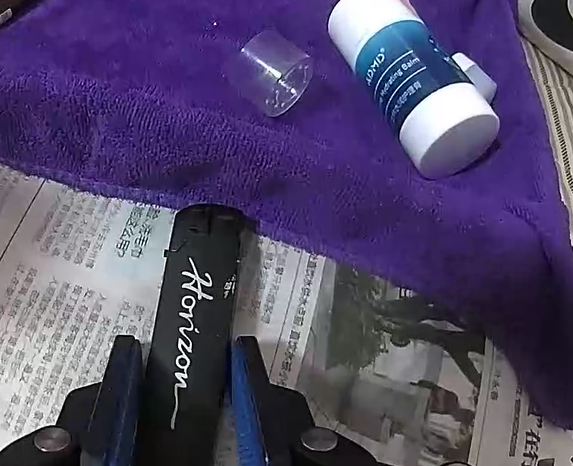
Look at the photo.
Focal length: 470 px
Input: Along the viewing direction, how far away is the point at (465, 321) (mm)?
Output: 146 mm
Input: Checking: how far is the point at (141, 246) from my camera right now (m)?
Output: 0.139 m
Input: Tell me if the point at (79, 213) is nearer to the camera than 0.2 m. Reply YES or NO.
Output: YES
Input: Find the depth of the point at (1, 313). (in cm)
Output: 11.9 cm
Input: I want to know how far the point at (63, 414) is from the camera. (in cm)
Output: 8.1 cm
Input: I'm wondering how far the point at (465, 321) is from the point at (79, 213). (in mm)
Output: 132 mm
